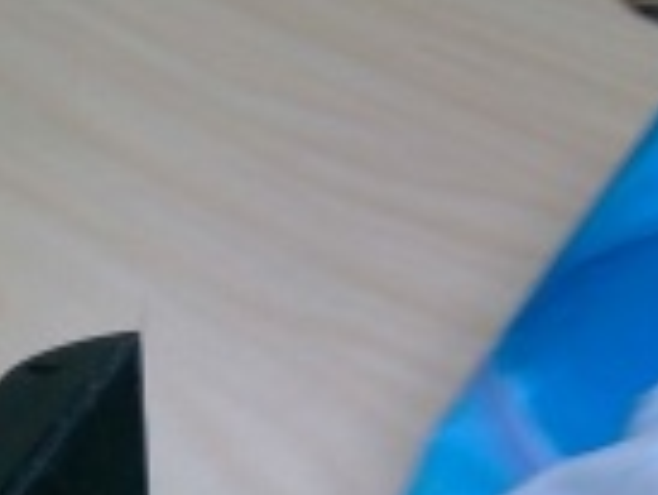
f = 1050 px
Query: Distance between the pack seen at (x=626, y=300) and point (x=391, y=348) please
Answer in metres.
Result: approx 0.079m
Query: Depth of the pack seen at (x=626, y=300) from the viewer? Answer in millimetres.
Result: 197mm or so.
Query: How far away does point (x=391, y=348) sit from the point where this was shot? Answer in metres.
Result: The camera is 0.262m from point (x=391, y=348).
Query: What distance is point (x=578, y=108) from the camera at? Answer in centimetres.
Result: The camera is 34.2cm from point (x=578, y=108).
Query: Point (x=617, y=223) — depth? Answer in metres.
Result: About 0.216m from the camera.
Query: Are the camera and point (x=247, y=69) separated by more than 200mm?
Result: Yes
